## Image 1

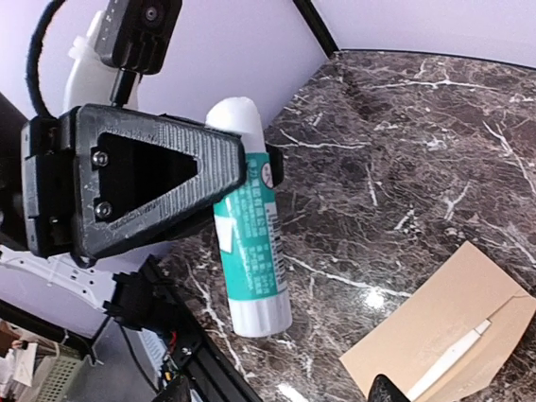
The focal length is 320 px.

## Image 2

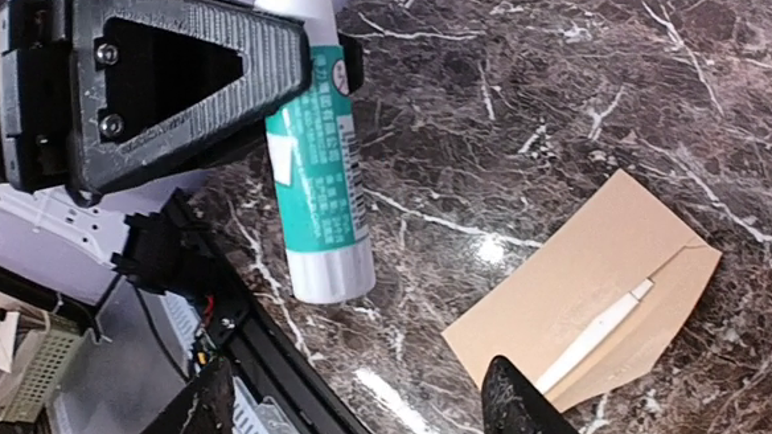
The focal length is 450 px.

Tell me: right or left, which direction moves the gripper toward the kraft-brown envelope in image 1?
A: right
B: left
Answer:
A: right
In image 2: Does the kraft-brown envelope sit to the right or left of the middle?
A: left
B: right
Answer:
B: right
